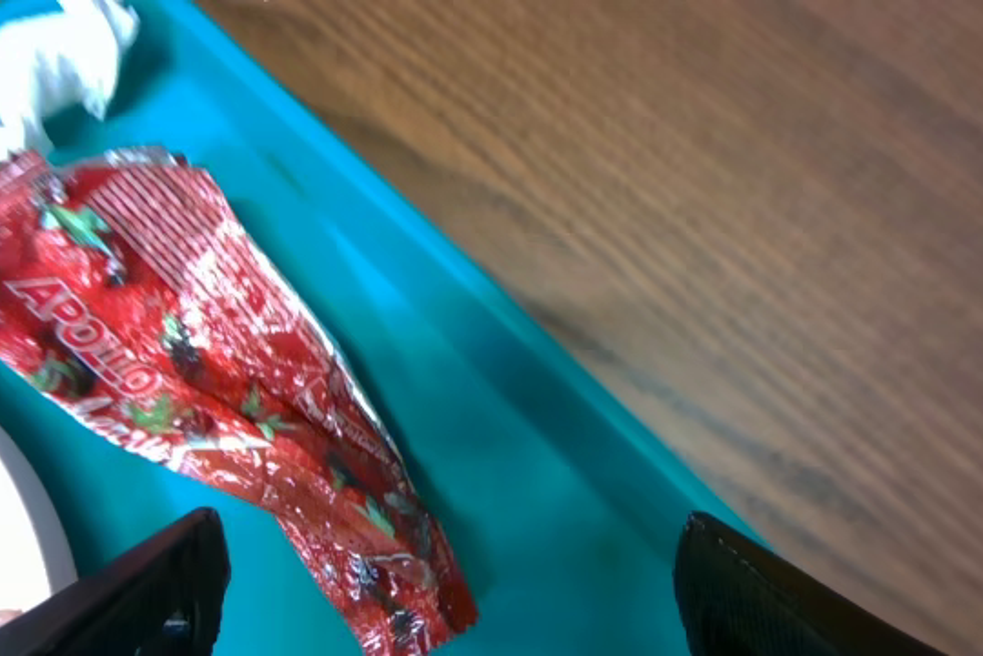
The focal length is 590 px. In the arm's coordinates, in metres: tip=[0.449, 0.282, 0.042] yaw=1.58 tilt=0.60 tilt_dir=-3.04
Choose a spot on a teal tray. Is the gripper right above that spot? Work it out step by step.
Teal tray: pixel (559, 492)
Going straight down, the gripper lands at: (460, 505)
Gap right in the image: about 0.023 m
Gap up in the image: about 0.004 m
Image right, in the arm's axes = (cos(yaw), sin(yaw)) = (cos(1.58), sin(1.58)) = (-0.009, 1.000)
Image up, in the arm's axes = (-sin(yaw), cos(yaw)) = (-1.000, -0.009)
Move = gap right * image right + gap up * image up = 0.023 * (-0.009, 1.000) + 0.004 * (-1.000, -0.009) = (-0.004, 0.023) m
Goal = tip + move = (0.449, 0.282) + (-0.004, 0.023) = (0.445, 0.305) m
Distance to move = sqrt((-0.004)^2 + 0.023^2) = 0.023 m
Lined up (within 0.02 m)? 0.023 >= 0.02, so no
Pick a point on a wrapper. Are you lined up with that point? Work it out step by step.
Wrapper: pixel (95, 265)
Going straight down, the gripper lands at: (460, 505)
Gap right in the image: about -0.076 m
Gap up in the image: about 0.052 m
Image right, in the arm's axes = (cos(yaw), sin(yaw)) = (cos(1.58), sin(1.58)) = (-0.009, 1.000)
Image up, in the arm's axes = (-sin(yaw), cos(yaw)) = (-1.000, -0.009)
Move = gap right * image right + gap up * image up = -0.076 * (-0.009, 1.000) + 0.052 * (-1.000, -0.009) = (-0.051, -0.076) m
Goal = tip + move = (0.449, 0.282) + (-0.051, -0.076) = (0.398, 0.206) m
Distance to move = sqrt((-0.051)^2 + (-0.076)^2) = 0.092 m
Lined up (within 0.02 m)? 0.092 >= 0.02, so no
